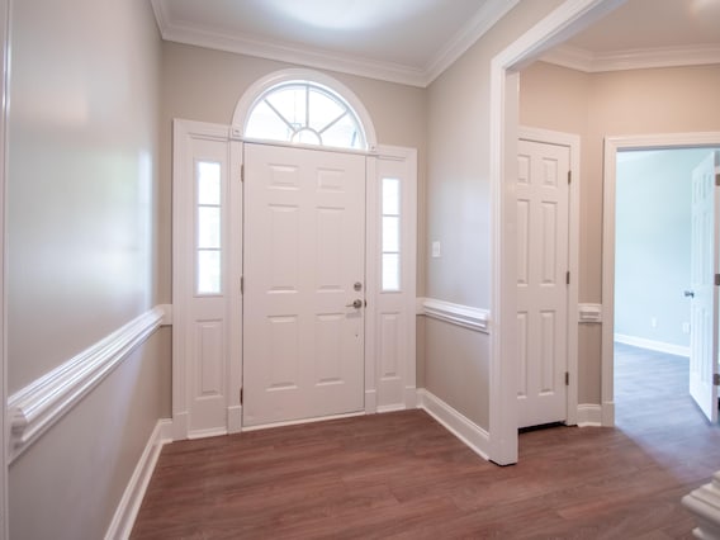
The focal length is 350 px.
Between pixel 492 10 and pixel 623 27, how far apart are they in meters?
0.93

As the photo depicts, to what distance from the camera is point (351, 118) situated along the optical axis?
2.81m

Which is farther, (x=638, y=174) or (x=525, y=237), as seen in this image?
(x=638, y=174)

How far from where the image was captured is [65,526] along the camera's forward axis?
1009mm

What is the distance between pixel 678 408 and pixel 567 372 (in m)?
1.23

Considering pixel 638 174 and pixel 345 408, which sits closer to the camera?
pixel 345 408

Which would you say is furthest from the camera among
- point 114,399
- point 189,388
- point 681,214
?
point 681,214

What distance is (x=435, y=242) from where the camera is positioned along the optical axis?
283cm

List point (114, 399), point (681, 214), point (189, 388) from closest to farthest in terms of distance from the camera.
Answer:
point (114, 399), point (189, 388), point (681, 214)

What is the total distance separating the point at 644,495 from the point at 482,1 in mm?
2912

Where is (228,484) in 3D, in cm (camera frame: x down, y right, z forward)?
(116, -71, 191)

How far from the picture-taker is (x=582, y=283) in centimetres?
263

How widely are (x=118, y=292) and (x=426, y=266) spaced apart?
216 centimetres

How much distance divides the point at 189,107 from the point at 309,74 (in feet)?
2.92

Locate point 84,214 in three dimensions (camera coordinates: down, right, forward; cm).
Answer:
(-17, -87, 112)

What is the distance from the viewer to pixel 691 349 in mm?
3150

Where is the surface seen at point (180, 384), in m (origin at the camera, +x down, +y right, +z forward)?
(0.77, -1.20, 2.37)

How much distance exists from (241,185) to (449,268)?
162 centimetres

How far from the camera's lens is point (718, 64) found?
2.46 metres

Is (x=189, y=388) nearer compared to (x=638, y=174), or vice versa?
(x=189, y=388)

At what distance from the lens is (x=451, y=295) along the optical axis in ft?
8.51

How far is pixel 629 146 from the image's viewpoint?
8.43 feet

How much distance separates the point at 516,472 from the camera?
79.4 inches
